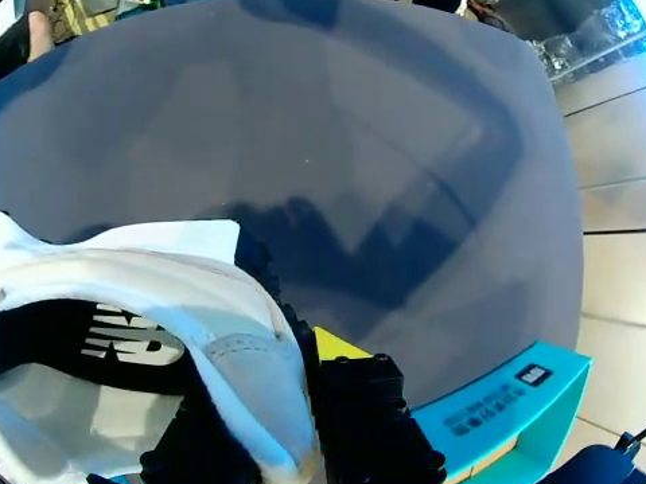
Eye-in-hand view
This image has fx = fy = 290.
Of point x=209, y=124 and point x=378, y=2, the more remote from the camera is point x=378, y=2.
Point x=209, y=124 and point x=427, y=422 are 473 mm apart.
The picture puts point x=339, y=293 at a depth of 322 mm.
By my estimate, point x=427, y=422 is 315 mm from the camera.
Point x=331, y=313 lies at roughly 320 mm from the camera.
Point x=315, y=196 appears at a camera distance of 315 mm.
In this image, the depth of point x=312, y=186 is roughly 314 mm.
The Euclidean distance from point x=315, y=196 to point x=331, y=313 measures 134 mm.
